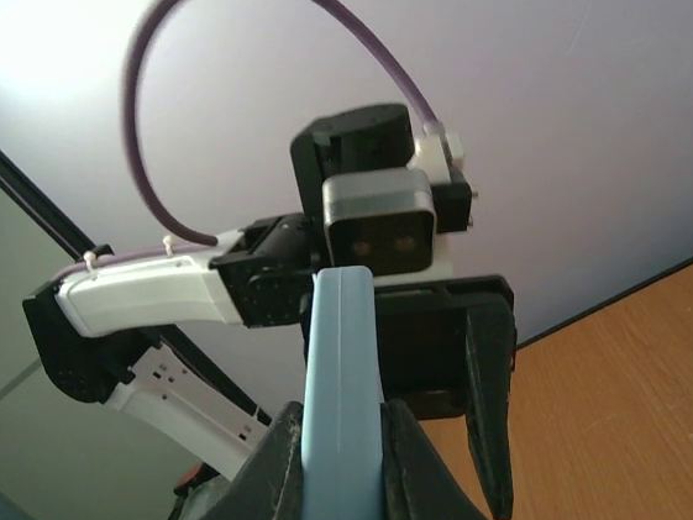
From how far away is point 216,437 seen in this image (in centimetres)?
47.6

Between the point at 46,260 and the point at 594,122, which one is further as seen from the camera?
the point at 46,260

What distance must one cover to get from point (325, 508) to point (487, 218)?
643 mm

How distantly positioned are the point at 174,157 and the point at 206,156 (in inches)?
1.93

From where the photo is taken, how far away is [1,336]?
1026mm

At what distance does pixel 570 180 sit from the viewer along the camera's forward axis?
63.5 centimetres

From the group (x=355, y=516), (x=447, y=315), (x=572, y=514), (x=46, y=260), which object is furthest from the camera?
(x=46, y=260)

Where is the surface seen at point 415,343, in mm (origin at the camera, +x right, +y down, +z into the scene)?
(31, 38, 219)

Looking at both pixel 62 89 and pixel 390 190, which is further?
pixel 62 89

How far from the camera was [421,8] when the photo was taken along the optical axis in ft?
1.857

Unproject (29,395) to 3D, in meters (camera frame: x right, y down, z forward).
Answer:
(-0.751, 0.322, 1.118)

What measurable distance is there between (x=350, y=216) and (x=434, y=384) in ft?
0.333

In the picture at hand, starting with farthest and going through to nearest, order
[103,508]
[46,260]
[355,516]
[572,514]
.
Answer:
[103,508] > [46,260] > [572,514] > [355,516]

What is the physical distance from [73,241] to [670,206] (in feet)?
2.826

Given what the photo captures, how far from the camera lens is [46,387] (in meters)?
1.096

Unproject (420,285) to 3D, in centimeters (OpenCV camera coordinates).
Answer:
(3.4, 1.2, 22.5)

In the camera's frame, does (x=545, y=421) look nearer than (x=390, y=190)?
No

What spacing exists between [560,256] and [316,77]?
413mm

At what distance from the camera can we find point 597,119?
59.6 centimetres

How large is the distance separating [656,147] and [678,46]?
0.380 feet

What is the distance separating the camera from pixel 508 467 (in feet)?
0.543

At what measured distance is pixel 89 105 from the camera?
66.2 centimetres

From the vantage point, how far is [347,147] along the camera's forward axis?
260 mm
